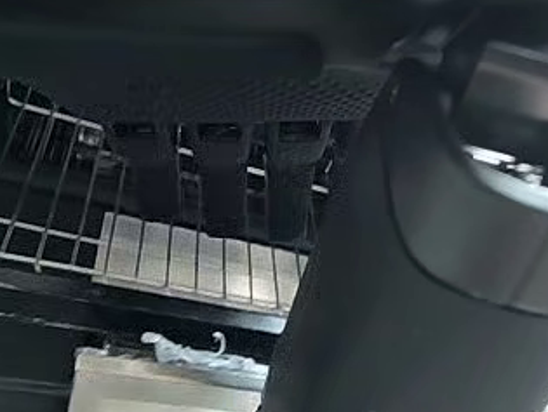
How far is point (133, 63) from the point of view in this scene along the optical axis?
0.063 meters

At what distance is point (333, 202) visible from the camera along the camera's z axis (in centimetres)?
6.7

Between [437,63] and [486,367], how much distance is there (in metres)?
0.034

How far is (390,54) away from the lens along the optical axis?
61 millimetres

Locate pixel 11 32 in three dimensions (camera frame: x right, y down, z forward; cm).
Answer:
(-2.9, -1.9, 5.8)

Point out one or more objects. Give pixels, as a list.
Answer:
- wire rack (18, 206)

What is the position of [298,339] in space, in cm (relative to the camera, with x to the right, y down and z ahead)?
(0.3, 1.8, 7.1)

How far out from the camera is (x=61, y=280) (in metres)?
0.142

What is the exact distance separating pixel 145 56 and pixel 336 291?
0.118 ft

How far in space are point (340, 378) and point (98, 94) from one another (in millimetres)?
48

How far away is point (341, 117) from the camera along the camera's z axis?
83mm

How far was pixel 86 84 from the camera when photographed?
0.067 m

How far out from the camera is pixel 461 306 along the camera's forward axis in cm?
5.6

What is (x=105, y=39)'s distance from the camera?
59 millimetres
